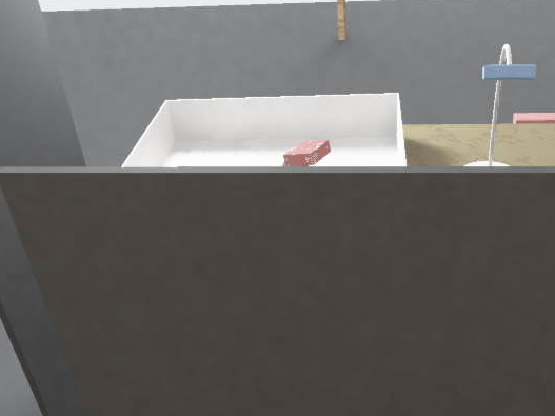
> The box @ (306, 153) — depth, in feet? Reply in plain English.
The distance between the lens and the box @ (306, 153) is 4.5 feet.
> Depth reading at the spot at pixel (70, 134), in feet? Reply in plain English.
The distance from the camera to the spot at pixel (70, 134) is 6.1 feet.
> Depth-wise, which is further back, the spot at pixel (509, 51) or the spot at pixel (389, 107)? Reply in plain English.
Between the spot at pixel (509, 51) and the spot at pixel (389, 107), the one lying at greater depth is the spot at pixel (389, 107).
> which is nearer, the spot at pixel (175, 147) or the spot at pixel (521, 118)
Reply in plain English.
The spot at pixel (175, 147) and the spot at pixel (521, 118) differ in depth, and the closer of them is the spot at pixel (175, 147).
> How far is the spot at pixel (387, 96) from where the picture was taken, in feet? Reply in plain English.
The spot at pixel (387, 96) sits 5.2 feet from the camera.
